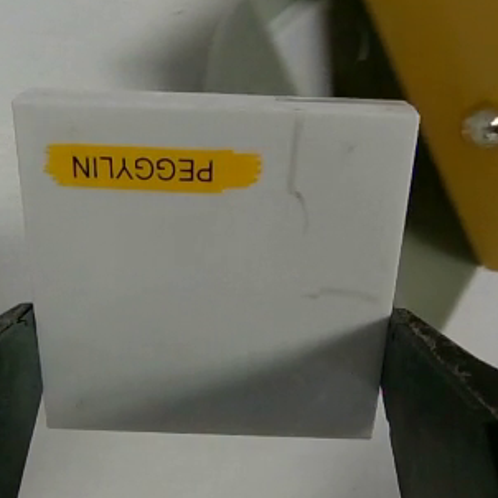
What would you say the width of the flat white square is in mm? Number only.
75
What's the depth of the flat white square in this frame in mm? Number only.
130
